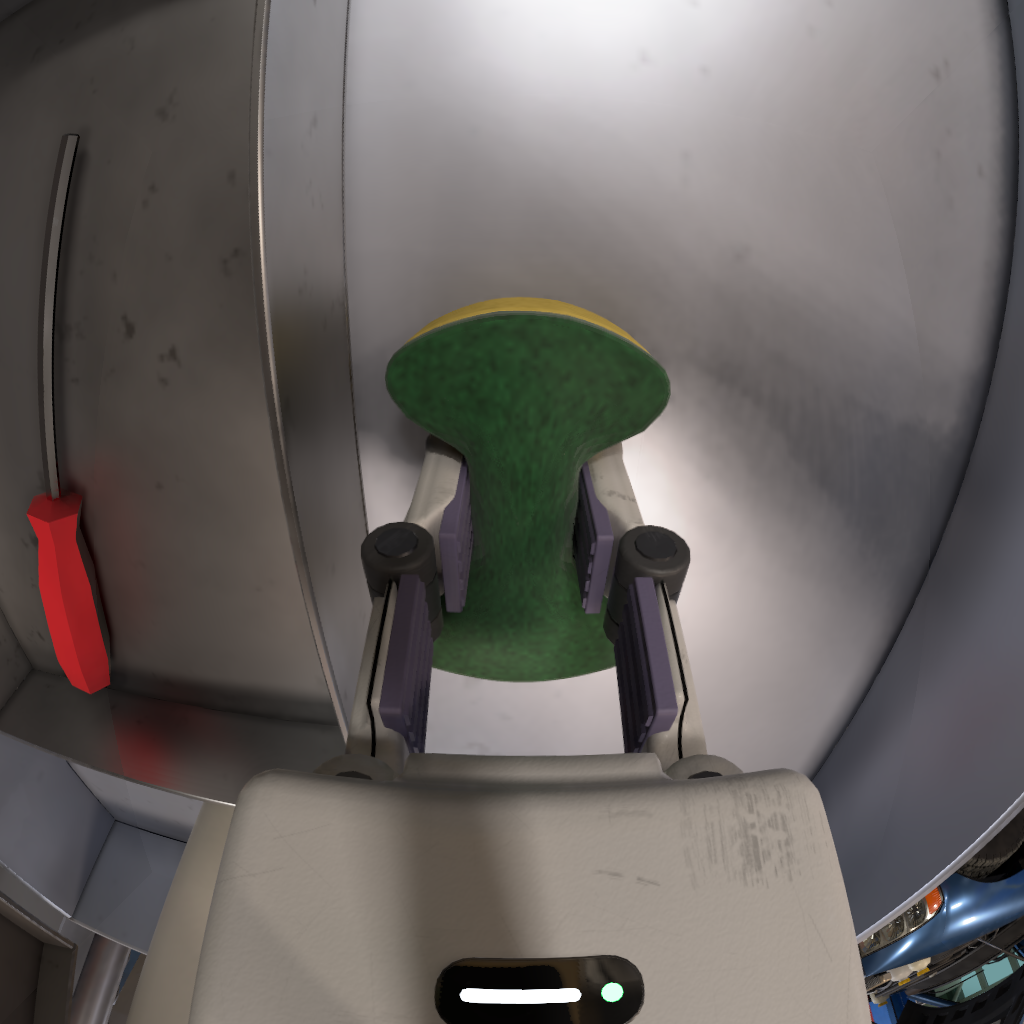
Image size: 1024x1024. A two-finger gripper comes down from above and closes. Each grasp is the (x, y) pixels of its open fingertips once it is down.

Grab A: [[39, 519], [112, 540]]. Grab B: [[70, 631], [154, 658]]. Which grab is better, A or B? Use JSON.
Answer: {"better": "A", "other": "off_balance"}

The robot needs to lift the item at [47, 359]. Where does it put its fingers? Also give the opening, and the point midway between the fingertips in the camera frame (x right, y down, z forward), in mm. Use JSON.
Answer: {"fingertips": [[35, 449], [88, 464]], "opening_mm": 28, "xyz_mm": [-157, -19, 138]}

